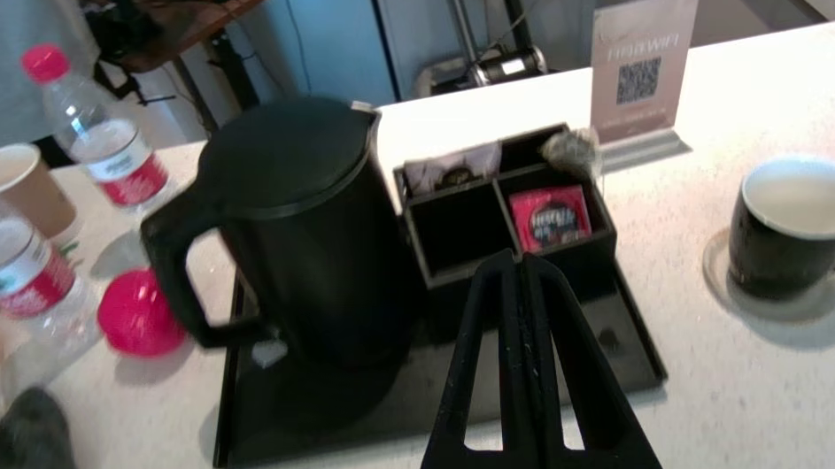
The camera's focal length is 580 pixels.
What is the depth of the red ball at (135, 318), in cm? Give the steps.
Physical size ≈ 7.9 cm
Endpoints: (113, 278), (158, 358)
Apparent size = √((158 - 113)² + (358 - 278)²) = 92 px
Distance from the camera = focal length × physical size / apparent size = 580 × 7.9 / 92 = 49.8 cm
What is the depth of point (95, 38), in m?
1.036
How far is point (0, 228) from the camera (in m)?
0.456
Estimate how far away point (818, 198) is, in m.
0.434
